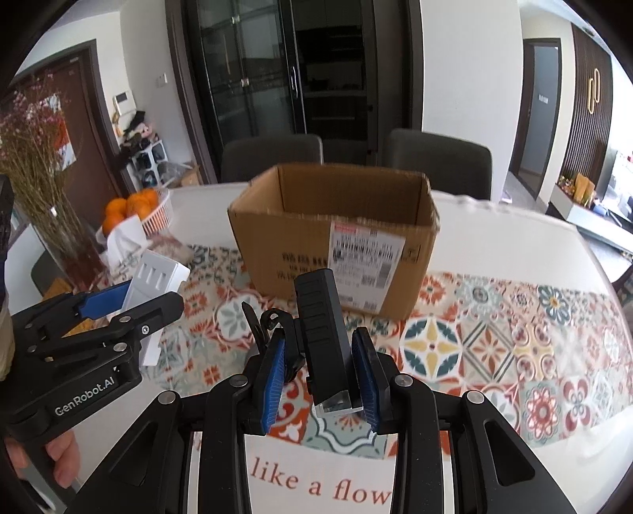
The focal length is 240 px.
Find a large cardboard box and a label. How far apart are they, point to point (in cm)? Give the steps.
Large cardboard box: pixel (368, 223), depth ~ 22.5 cm
Label: pixel (363, 257), depth ~ 25.6 cm
Gap across the image ~ 3.0 cm
Depth gap = 25.6 - 22.5 = 3.1 cm
Straight-line distance = sqrt(gap across the image**2 + depth gap**2) = sqrt(3.0**2 + 3.1**2) = 4.3 cm
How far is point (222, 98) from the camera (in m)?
1.287
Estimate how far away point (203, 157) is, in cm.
157.9
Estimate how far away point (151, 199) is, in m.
0.567
